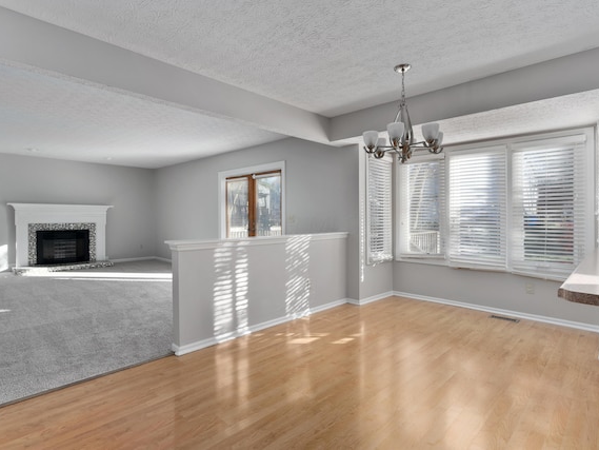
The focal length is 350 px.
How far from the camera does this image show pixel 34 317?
416 cm

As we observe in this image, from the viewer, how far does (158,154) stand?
23.8 ft

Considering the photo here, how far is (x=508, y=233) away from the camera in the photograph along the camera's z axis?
445cm

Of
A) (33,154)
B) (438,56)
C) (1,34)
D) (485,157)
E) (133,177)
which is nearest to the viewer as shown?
(1,34)

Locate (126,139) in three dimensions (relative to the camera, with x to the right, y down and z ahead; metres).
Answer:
(-2.98, -1.47, 5.92)

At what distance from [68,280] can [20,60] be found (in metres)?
5.43

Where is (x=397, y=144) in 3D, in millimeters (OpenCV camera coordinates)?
(769, -630, 2745)

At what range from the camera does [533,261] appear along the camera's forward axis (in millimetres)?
4285

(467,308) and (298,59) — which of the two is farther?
(467,308)

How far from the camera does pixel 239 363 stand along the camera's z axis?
9.85ft

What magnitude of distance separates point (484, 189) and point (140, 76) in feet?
13.9

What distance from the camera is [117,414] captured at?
222 centimetres

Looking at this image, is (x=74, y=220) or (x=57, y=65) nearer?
(x=57, y=65)

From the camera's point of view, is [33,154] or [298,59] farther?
[33,154]

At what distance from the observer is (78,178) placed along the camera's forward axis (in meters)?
8.35

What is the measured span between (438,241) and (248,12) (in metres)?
4.01

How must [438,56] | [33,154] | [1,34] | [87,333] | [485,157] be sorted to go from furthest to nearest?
1. [33,154]
2. [485,157]
3. [87,333]
4. [438,56]
5. [1,34]

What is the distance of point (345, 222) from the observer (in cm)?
503

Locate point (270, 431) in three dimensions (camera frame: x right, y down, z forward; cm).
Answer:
(-18, 123, 206)

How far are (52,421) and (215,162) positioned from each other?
5.83m

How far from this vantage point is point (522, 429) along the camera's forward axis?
209 centimetres

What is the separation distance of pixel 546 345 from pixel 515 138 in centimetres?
245

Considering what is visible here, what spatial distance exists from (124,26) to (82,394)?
2.63 m
